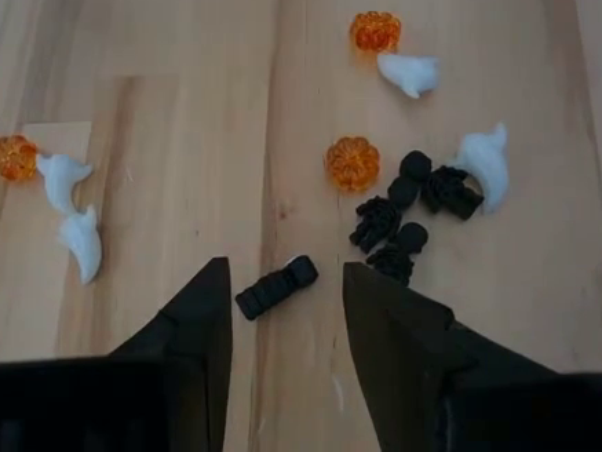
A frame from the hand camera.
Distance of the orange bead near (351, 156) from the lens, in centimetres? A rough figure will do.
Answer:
19 cm
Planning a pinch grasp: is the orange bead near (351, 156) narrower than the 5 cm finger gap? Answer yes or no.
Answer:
Yes
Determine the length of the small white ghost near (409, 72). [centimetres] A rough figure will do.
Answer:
2 cm
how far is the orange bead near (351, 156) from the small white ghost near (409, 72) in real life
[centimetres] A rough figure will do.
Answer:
4 cm
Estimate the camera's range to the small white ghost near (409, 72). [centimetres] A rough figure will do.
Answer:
19 cm
